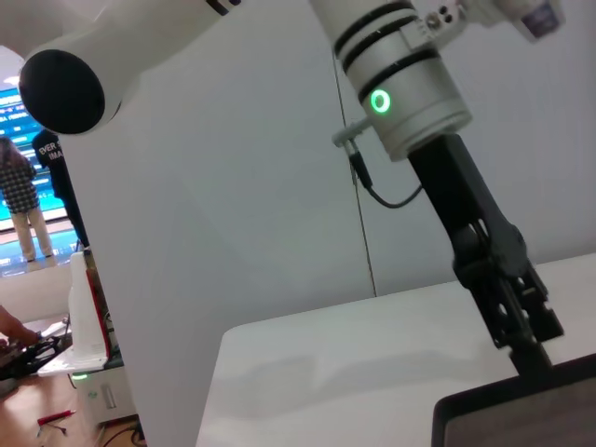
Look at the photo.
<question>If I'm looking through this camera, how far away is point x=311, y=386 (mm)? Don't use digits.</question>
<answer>five hundred eighty-three millimetres</answer>
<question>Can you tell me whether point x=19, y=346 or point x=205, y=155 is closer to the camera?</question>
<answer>point x=205, y=155</answer>
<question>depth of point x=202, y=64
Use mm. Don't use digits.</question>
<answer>seven hundred forty-one millimetres</answer>
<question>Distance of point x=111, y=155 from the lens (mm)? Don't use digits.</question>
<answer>seven hundred sixty-seven millimetres</answer>
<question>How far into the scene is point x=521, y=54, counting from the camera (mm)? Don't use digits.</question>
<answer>seven hundred forty-seven millimetres</answer>
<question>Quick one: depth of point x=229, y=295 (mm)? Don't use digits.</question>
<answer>eight hundred ten millimetres</answer>
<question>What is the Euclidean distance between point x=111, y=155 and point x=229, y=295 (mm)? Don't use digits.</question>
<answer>two hundred fifty-three millimetres</answer>
